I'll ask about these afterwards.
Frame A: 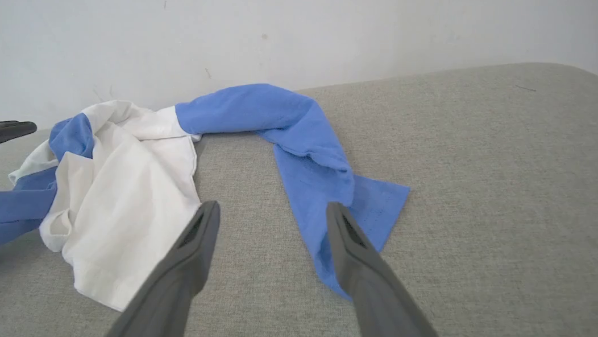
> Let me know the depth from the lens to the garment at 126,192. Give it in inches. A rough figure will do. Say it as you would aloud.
Ten inches
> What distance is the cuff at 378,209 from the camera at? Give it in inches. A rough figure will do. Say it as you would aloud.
Nine inches
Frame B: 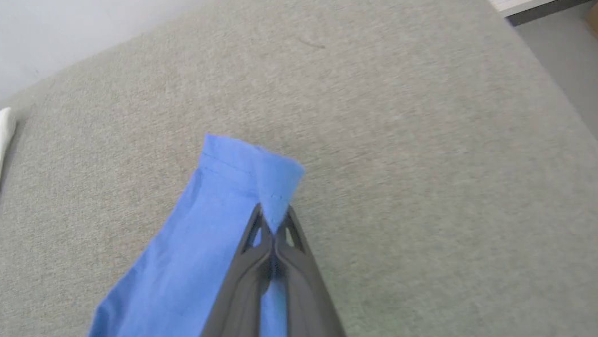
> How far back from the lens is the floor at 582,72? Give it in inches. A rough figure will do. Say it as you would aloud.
Twenty-one inches
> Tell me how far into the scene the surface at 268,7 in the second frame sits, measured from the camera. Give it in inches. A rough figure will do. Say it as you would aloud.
Nine inches
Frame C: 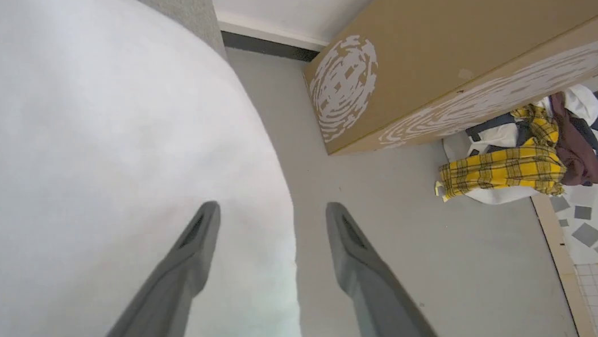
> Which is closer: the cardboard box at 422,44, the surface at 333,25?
The cardboard box at 422,44
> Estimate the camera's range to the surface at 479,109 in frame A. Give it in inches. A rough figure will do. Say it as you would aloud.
Twelve inches
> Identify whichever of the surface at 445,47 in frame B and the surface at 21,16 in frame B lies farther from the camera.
The surface at 21,16 in frame B
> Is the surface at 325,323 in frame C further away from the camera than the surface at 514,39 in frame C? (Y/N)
Y
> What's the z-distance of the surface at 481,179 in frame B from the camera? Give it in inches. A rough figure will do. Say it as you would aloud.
Six inches
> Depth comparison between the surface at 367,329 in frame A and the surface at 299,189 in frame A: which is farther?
The surface at 299,189 in frame A
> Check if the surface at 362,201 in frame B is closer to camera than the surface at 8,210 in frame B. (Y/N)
Y
